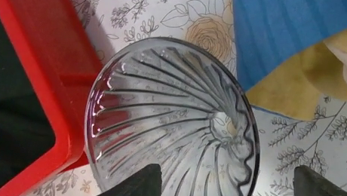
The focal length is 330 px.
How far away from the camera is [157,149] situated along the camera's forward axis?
22.0 cm

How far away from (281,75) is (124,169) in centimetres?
11.1

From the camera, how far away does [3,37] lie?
10.84 inches

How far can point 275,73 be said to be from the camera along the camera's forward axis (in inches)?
7.17

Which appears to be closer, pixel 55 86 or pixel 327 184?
pixel 327 184

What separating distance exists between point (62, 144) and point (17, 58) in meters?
0.088

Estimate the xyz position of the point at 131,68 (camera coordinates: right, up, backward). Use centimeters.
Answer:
(-2.2, 1.6, -18.9)

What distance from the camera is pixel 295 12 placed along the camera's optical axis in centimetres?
13.1

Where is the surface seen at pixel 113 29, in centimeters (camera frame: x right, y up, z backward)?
(-4.9, 5.8, -29.7)

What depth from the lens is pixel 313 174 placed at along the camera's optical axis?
118 millimetres

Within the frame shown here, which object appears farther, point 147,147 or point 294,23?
point 147,147

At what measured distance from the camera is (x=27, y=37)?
0.772 ft

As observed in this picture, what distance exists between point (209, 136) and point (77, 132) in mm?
88

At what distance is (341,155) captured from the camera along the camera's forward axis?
7.73 inches

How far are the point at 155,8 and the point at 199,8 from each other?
0.039 metres

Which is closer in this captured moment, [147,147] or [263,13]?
[263,13]

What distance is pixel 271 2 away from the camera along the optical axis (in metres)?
0.141

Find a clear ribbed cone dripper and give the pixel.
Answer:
(170, 137)
